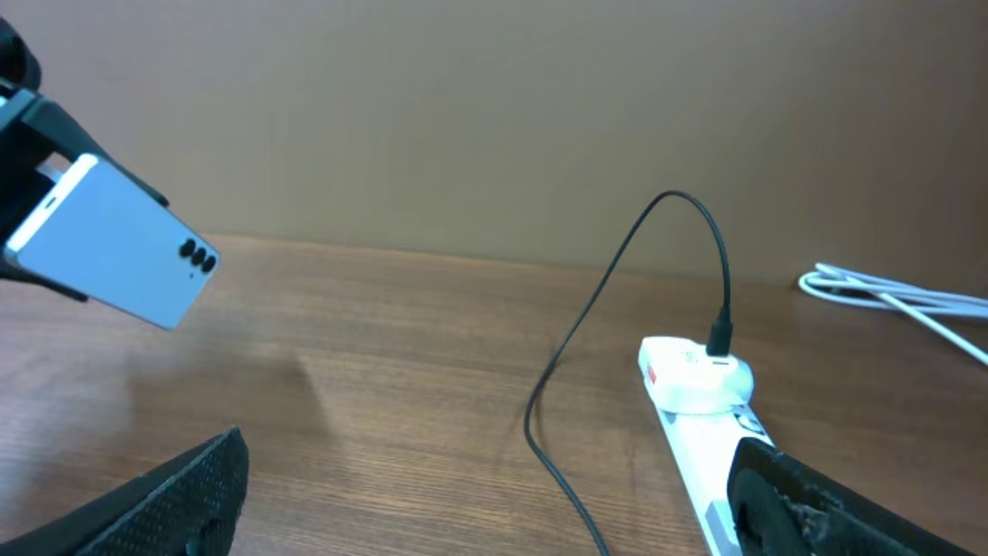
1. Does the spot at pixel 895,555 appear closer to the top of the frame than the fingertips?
no
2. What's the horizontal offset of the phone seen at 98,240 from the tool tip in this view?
22.4 cm to the left
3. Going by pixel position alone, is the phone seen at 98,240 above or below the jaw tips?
above
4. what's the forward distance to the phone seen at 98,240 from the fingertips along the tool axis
19.2 cm
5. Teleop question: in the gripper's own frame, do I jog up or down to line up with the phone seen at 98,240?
down
